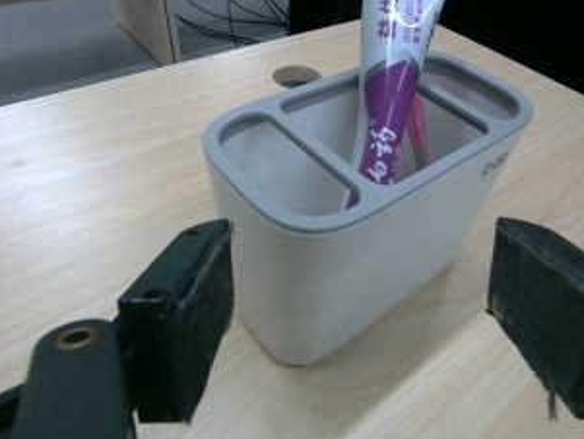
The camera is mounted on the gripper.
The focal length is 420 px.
Which is further off, the point at (373, 26) or the holder seen at (354, 245)? Answer in a sentence. -> It's the point at (373, 26).
Which is further off, the point at (76, 148) or the tube seen at (390, 100)? Answer in a sentence. -> It's the point at (76, 148).
Which is further off, the point at (150, 237) or the point at (286, 358)? Answer in a sentence. -> It's the point at (150, 237).
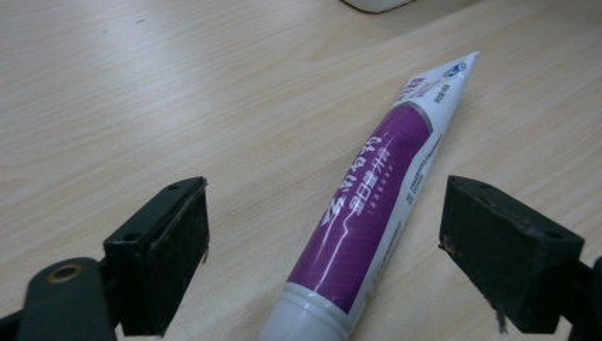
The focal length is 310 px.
Which is further off, the point at (188, 22) or the toothpaste tube seen at (376, 192)? Answer in a sentence. -> It's the point at (188, 22).
Which is further off, the point at (246, 213) or the point at (510, 107)? Answer in a sentence. -> It's the point at (510, 107).
Which is further off, the point at (261, 273) or the point at (137, 233)? Answer in a sentence. -> It's the point at (261, 273).
